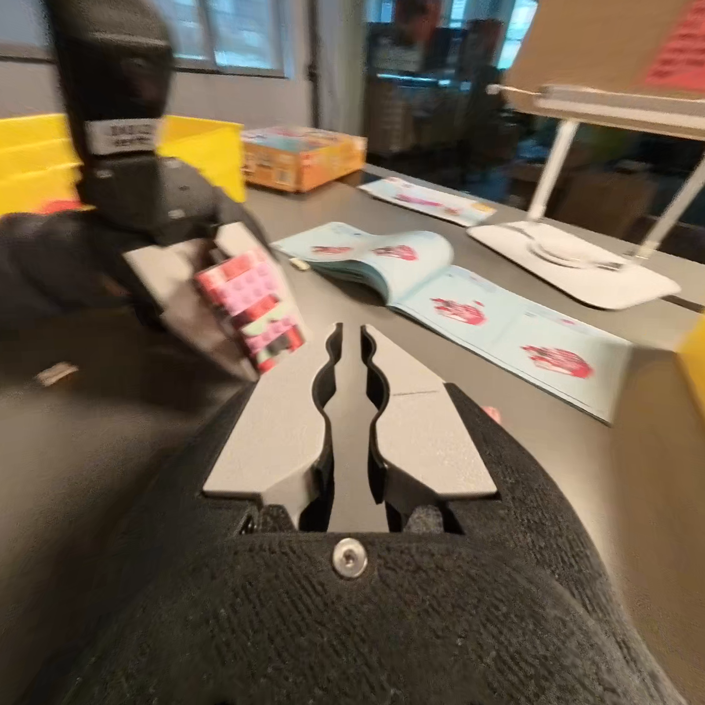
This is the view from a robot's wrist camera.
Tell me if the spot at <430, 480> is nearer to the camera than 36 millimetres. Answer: no
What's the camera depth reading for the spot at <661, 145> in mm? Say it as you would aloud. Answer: two thousand eight hundred eighty-nine millimetres
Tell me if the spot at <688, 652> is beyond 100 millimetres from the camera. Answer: yes
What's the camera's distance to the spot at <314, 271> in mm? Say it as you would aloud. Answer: three hundred forty millimetres
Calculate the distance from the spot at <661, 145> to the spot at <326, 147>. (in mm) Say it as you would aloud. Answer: four thousand one hundred eighty-nine millimetres
